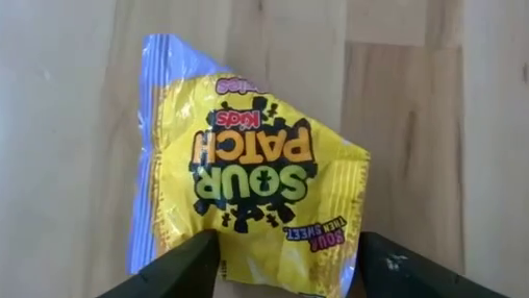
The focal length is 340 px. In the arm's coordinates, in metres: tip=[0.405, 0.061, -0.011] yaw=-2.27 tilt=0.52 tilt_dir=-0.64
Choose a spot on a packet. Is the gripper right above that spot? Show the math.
Packet: pixel (250, 173)
Where the gripper would land: (291, 249)
Offset right in the image ≈ -0.012 m
Offset up in the image ≈ 0.020 m
Image right, in the arm's axes = (cos(yaw), sin(yaw)) = (cos(-2.27), sin(-2.27)) = (-0.644, -0.765)
Image up, in the arm's axes = (-sin(yaw), cos(yaw)) = (0.765, -0.644)
Move = offset right × image right + offset up × image up = -0.012 × (-0.644, -0.765) + 0.020 × (0.765, -0.644) = (0.023, -0.004) m
New position = tip + move = (0.405, 0.061) + (0.023, -0.004) = (0.428, 0.057) m
Distance to move = √(0.023² + (-0.004)²) = 0.023 m
Lined up (within 0.02 m)? 0.023 ≥ 0.02, so no
